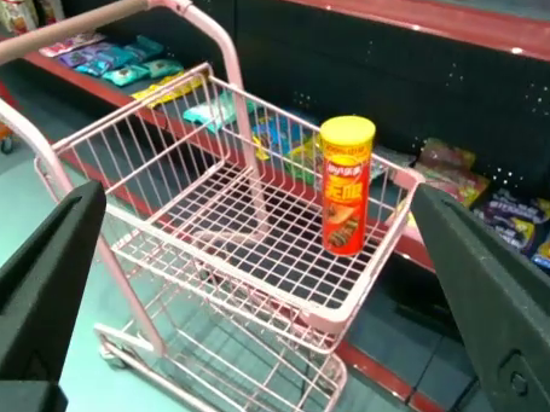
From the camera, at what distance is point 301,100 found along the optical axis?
1121 millimetres

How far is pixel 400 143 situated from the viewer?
40.39 inches

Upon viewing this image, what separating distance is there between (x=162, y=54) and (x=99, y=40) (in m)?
0.294

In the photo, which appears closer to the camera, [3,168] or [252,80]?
[252,80]

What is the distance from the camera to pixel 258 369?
1.059m

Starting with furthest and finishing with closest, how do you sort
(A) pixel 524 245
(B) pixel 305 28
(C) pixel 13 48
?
(B) pixel 305 28 > (A) pixel 524 245 > (C) pixel 13 48

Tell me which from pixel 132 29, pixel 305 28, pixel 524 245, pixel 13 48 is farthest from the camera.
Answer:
pixel 132 29

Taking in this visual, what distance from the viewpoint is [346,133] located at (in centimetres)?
52.1

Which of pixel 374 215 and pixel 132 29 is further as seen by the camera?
pixel 132 29

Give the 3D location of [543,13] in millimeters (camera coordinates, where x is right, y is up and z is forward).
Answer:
(331, 238, 529)

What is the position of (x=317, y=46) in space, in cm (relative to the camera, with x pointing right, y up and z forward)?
(10.6, 40.2, 101.4)

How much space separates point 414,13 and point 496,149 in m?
0.453

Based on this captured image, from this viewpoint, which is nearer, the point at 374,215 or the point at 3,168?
the point at 374,215

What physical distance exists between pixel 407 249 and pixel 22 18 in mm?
1655

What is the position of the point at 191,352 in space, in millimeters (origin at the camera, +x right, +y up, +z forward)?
(-233, -412, 1074)

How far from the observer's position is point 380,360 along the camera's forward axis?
1.028 meters

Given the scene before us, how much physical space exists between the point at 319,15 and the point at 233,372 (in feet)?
3.077

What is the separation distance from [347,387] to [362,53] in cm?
85.4

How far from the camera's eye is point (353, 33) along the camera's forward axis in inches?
37.33

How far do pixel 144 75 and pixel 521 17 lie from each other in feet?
3.317

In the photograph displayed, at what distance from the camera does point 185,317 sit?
114.0 centimetres

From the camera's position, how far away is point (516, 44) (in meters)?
0.529

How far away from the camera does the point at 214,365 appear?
3.458 feet
